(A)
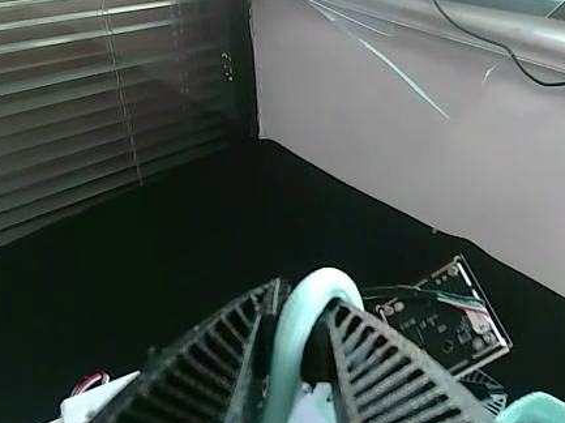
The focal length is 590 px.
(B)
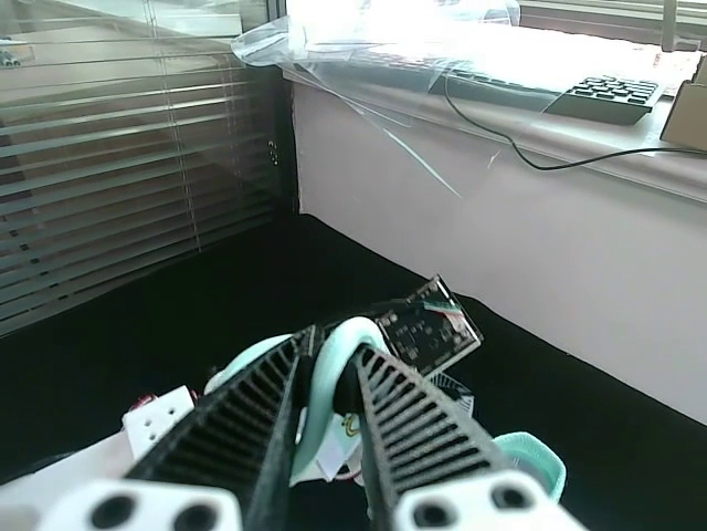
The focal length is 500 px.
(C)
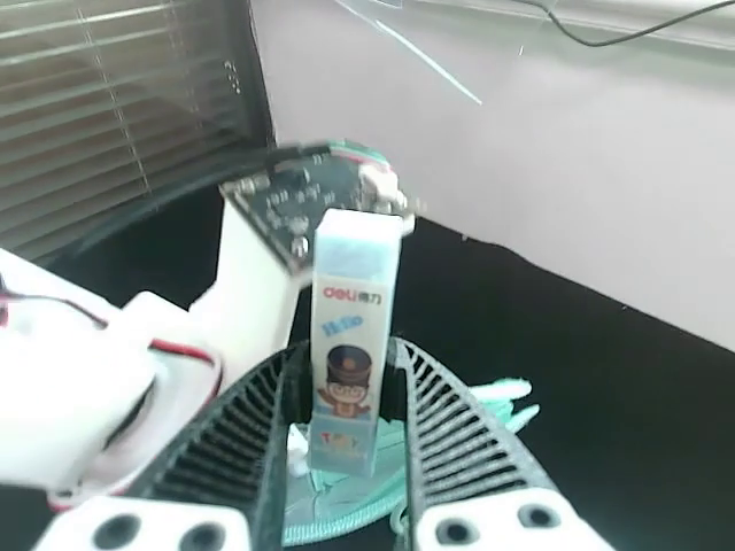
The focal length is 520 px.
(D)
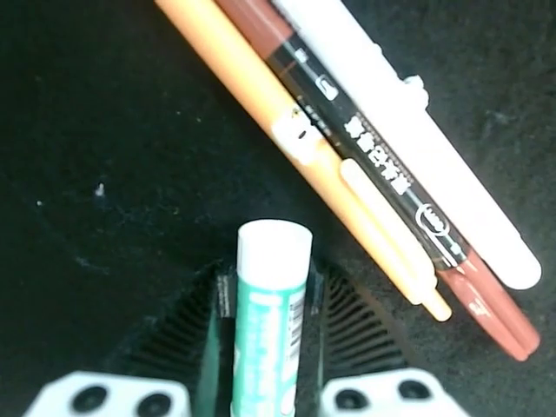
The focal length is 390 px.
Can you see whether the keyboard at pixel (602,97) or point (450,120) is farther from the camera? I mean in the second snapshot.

point (450,120)

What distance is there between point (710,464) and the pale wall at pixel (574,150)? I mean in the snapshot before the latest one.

26.2 cm

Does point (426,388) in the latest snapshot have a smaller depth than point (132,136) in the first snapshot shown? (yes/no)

yes

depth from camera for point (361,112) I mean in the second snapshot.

66.1 cm

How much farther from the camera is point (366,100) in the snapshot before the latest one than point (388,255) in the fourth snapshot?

47.1 cm

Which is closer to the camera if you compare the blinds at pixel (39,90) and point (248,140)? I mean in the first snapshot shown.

the blinds at pixel (39,90)

